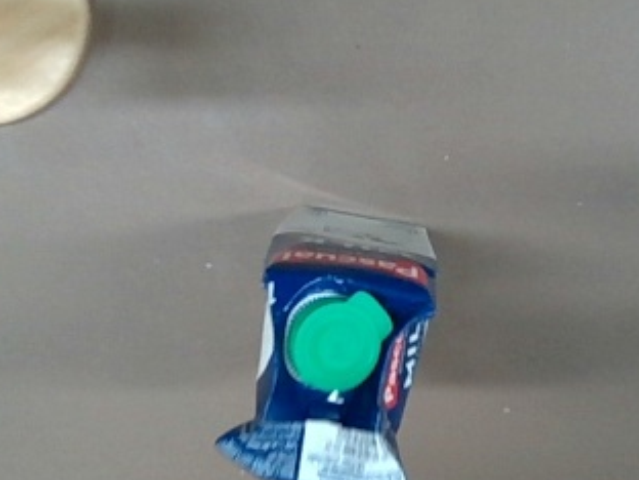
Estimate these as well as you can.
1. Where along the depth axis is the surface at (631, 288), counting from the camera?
About 44.9 centimeters.
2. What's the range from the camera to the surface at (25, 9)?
It's roughly 44.0 centimeters from the lens.
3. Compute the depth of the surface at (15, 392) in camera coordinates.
Depth: 48.4 centimeters.
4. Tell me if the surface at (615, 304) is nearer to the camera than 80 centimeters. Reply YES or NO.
YES
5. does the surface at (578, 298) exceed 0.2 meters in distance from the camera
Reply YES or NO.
YES
